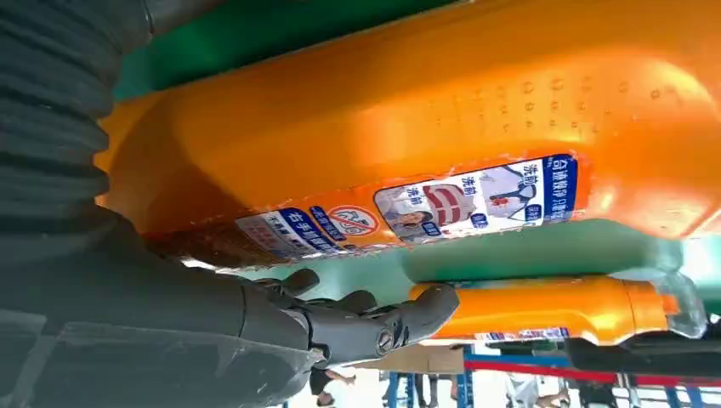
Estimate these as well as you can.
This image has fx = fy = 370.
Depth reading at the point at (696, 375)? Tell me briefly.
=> Around 65.2 centimeters.
